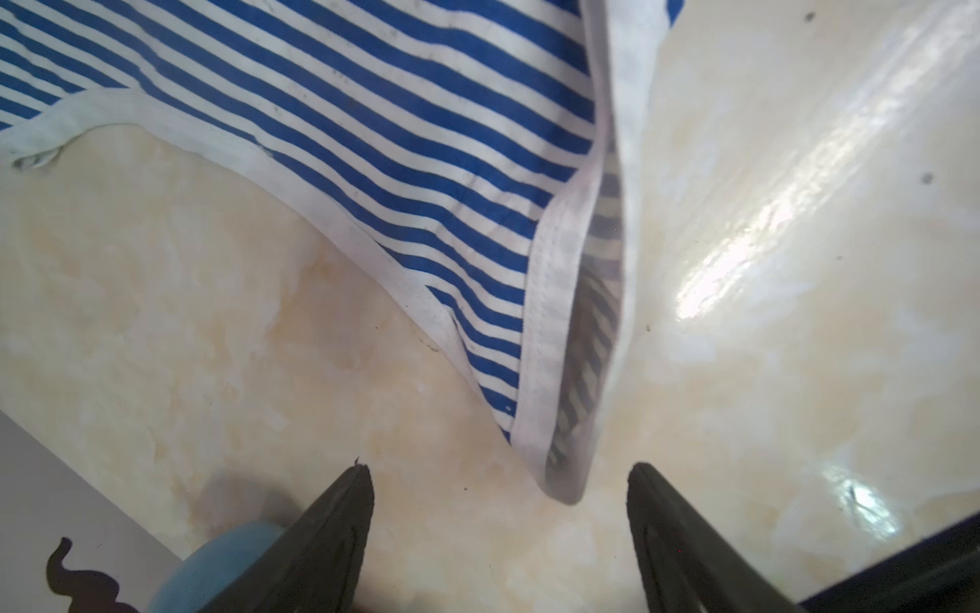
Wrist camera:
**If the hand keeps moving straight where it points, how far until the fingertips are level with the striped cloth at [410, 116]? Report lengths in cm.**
6.1 cm

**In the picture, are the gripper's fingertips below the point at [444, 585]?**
no

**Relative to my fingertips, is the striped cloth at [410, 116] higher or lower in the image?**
higher

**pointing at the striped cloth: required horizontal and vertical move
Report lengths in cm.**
2.5 cm left and 8.7 cm up

